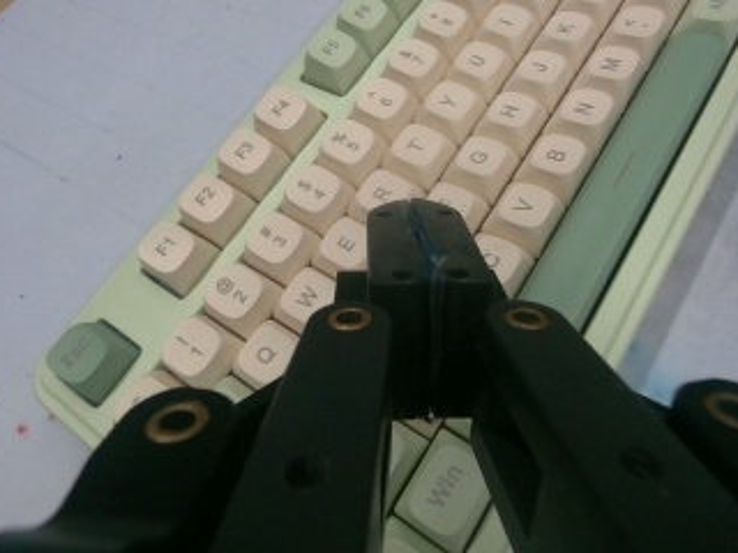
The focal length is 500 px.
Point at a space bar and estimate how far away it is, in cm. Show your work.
Location: (591, 238)
Edges: (600, 155), (657, 186)
Size in pixels = sqrt((657 - 600)^2 + (186 - 155)^2) = 65 px
Actual size ≈ 1.7 cm
Distance from the camera = focal length * actual size / size in pixels = 500 * 1.7 / 65 = 13.1 cm
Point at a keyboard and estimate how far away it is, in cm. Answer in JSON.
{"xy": [536, 111], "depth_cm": 15.0}
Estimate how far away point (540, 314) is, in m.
0.079
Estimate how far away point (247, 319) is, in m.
0.138
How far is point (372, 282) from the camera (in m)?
0.085
